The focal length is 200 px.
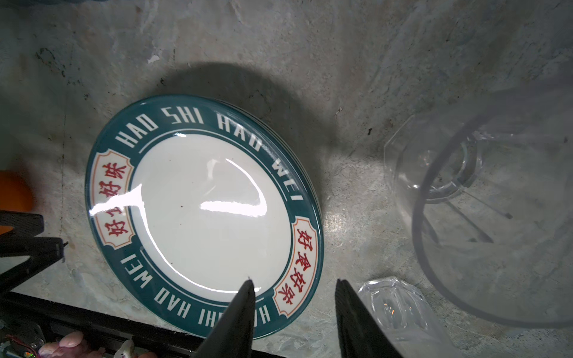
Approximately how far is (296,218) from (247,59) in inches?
4.62

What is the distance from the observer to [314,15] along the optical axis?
13.5 centimetres

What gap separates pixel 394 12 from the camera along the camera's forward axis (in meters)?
0.13

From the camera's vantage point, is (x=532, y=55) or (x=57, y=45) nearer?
(x=532, y=55)

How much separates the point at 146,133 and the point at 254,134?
0.294ft

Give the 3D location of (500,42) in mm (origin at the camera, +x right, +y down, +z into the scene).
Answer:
(126, -77, 123)

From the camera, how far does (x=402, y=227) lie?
16.5 centimetres

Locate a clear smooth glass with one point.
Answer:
[440, 167]

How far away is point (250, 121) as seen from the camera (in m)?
0.13

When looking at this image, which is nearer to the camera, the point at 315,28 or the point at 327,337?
the point at 315,28

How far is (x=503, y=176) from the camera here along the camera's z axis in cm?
14.2

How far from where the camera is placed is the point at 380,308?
6.48 inches

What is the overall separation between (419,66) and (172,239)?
0.790 ft

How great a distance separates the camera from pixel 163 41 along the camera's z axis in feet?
0.52

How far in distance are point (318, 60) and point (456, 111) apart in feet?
0.32

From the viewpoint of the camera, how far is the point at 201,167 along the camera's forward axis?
167 millimetres

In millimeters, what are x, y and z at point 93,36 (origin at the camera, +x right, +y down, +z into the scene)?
(-166, -108, 165)

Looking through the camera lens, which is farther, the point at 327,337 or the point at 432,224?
the point at 327,337
